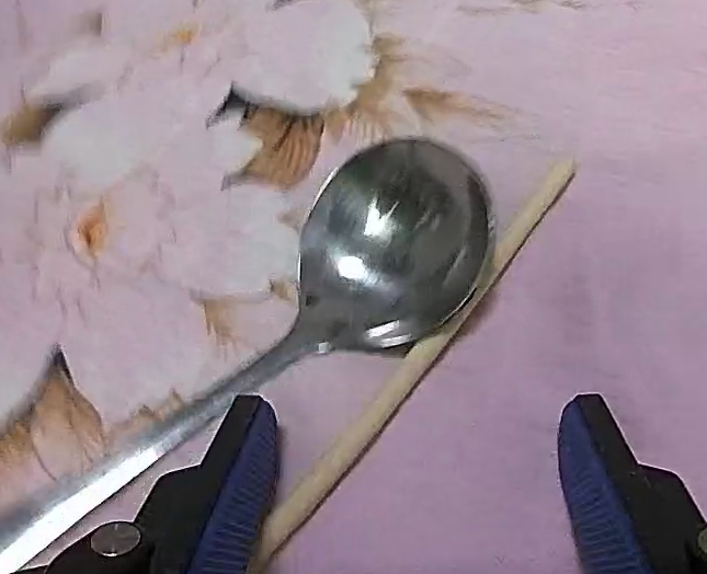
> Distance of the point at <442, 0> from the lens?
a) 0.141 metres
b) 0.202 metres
b
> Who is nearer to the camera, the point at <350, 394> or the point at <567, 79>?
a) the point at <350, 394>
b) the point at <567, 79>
a
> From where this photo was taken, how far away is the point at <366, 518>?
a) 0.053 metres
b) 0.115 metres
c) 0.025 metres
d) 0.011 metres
b
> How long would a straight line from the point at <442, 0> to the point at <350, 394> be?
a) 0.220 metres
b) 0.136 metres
b
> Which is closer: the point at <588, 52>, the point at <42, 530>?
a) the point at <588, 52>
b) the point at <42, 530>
b
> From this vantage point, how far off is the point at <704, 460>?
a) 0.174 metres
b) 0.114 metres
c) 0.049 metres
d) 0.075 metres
b
